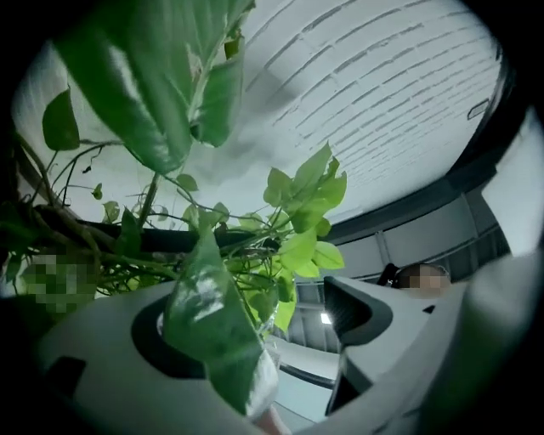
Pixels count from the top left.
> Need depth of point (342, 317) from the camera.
around 6.1 cm
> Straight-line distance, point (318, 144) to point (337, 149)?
around 11.7 cm
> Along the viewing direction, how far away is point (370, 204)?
around 143.3 cm
